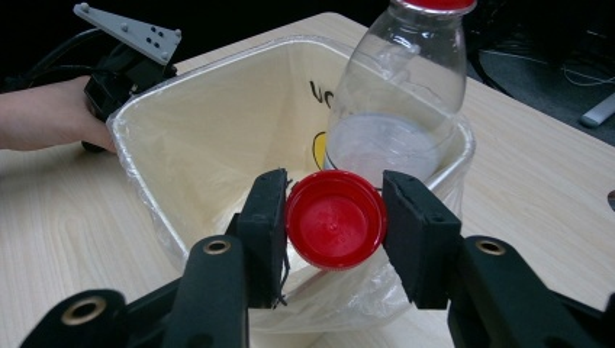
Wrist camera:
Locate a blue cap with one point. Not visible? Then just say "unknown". unknown
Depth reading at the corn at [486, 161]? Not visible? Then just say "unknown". unknown
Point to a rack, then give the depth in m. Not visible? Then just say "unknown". unknown
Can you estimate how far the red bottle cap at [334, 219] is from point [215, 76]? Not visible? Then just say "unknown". 0.162 m
